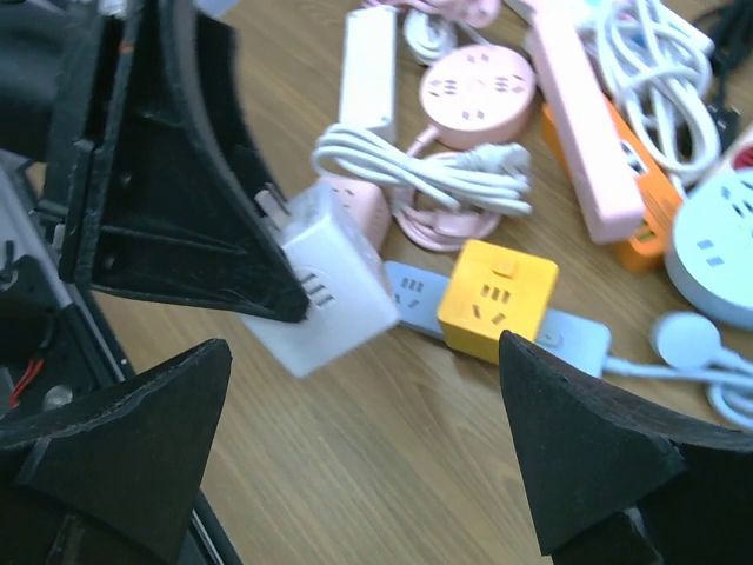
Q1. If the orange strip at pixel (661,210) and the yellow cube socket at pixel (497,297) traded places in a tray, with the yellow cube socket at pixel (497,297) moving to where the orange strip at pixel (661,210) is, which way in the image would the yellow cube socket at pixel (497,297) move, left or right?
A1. right

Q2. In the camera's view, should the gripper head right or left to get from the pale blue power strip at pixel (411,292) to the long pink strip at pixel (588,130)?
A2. right

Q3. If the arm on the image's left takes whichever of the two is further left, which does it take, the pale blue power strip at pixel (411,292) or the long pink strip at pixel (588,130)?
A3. the pale blue power strip

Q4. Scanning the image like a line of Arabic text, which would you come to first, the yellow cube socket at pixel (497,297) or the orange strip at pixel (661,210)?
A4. the orange strip

